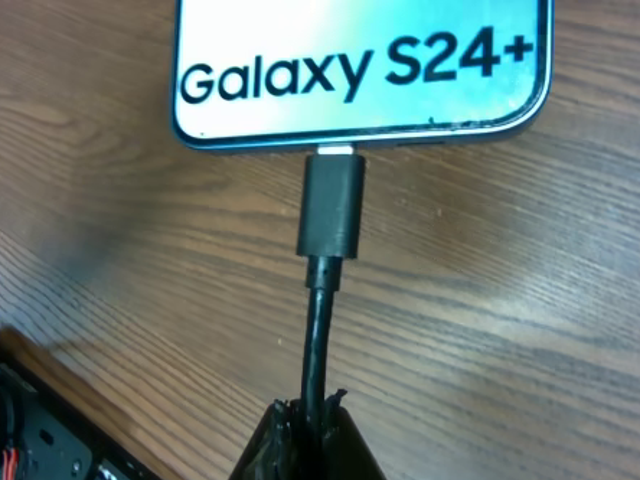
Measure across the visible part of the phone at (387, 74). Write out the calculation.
Physical span ≈ 7.4 cm
Opposite edges: (172, 74), (551, 74)
Apparent span = 551 - 172 = 379 px
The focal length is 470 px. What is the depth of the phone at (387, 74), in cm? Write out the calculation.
Distance from the camera = focal length × physical span / apparent span = 470 × 7.4 / 379 = 9.2 cm
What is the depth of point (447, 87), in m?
0.082
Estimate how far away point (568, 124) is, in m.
0.252
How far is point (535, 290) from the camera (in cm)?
24.6
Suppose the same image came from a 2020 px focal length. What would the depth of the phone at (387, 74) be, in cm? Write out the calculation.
Distance from the camera = focal length × physical span / apparent span = 2020 × 7.4 / 379 = 39.4 cm
